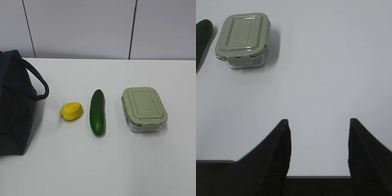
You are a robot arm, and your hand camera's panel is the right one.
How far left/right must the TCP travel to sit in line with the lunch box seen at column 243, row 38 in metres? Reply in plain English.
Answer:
Roughly 0.149 m left.
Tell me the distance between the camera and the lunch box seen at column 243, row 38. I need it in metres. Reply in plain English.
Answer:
That's 0.417 m.
